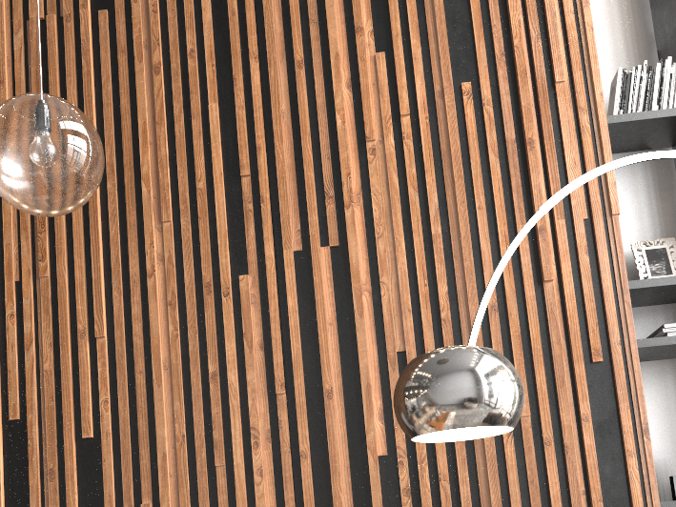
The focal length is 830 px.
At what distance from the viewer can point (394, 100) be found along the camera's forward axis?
4133mm

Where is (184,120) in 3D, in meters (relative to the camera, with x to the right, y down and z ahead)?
(-0.73, -0.61, 4.17)

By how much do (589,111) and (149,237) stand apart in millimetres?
2102

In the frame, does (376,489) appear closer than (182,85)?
Yes

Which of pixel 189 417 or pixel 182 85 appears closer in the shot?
pixel 189 417

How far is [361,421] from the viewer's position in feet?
11.9

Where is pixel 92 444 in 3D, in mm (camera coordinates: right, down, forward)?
(-1106, 848, 3662)

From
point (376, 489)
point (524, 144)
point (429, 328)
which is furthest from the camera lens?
point (524, 144)

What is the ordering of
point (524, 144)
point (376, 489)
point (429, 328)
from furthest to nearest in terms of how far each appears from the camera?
1. point (524, 144)
2. point (429, 328)
3. point (376, 489)

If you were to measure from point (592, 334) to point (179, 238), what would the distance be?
192 cm

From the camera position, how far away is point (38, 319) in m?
3.87

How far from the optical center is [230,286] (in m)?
3.84

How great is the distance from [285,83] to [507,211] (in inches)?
47.8

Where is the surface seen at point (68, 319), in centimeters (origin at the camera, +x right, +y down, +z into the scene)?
(-124, 30, 384)

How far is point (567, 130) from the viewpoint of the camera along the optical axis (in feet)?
13.2

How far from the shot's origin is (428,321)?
3.74 metres

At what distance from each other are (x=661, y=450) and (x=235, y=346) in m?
2.11

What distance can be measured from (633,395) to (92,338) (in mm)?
2431

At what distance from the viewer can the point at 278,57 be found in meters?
4.25

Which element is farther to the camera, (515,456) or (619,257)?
(619,257)

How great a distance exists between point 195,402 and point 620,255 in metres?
2.00

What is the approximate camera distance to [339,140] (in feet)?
13.3

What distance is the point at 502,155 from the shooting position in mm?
4009
